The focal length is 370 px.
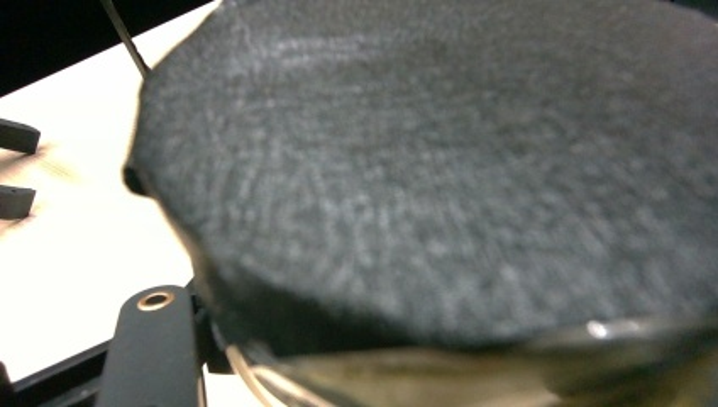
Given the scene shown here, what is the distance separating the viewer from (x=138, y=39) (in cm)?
49.2

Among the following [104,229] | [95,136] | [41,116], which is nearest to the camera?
[104,229]

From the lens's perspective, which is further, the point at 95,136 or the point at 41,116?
the point at 41,116

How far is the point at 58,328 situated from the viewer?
0.20 meters

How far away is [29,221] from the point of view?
10.25 inches

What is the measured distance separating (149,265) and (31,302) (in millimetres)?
67

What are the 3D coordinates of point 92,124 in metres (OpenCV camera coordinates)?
(-0.254, -0.075, 0.348)

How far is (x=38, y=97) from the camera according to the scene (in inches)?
15.74

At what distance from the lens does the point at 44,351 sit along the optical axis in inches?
7.39

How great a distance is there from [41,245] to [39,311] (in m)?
0.06

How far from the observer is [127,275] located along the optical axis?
0.22 meters

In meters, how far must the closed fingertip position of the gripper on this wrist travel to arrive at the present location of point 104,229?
0.23

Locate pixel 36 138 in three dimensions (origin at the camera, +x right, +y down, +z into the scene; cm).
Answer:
(-28.1, -5.7, 31.9)

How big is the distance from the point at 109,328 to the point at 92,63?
0.40 metres

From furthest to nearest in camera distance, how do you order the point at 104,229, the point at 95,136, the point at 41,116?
the point at 41,116
the point at 95,136
the point at 104,229

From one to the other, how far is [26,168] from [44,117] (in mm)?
89

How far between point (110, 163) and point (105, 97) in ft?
0.43

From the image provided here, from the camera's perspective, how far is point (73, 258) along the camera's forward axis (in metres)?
0.23

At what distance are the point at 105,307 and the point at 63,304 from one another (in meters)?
0.03

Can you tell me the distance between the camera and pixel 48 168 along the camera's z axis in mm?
304

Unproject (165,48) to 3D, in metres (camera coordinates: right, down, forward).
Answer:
(-0.245, -0.196, 0.463)

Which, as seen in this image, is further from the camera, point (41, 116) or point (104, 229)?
point (41, 116)

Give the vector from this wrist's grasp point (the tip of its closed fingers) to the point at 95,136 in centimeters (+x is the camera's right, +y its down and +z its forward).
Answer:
(-24.7, -6.7, 21.9)

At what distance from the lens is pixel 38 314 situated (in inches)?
8.04
